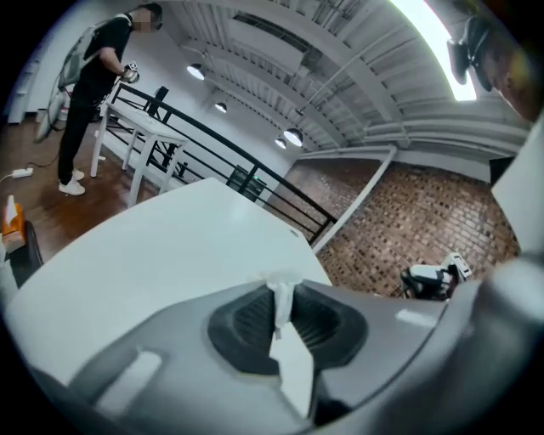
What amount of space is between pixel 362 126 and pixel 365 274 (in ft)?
8.119

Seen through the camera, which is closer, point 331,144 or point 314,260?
point 314,260

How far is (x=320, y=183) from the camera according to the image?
3.095 metres

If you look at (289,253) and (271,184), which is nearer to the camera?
(289,253)

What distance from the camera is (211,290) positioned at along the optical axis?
0.161m

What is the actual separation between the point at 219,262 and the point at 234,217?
19.6cm

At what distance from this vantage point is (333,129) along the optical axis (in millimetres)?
2771

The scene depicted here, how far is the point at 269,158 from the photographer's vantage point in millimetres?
5561

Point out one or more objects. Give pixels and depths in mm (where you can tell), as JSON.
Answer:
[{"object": "tissue", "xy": [281, 289]}, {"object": "table", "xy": [170, 246], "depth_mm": 168}]

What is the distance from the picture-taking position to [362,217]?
62.99 inches

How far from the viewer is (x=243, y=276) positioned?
0.226 meters

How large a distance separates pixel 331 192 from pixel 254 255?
262.8 centimetres

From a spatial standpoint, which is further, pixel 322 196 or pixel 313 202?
pixel 322 196

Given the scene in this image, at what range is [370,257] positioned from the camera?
4.063ft

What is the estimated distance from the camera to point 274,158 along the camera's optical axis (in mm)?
5601

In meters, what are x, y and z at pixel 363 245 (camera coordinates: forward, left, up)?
(1.387, -1.092, -0.362)

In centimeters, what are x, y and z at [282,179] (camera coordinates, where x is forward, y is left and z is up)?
(156.1, -9.1, 45.6)

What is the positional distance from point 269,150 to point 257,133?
3.027 feet
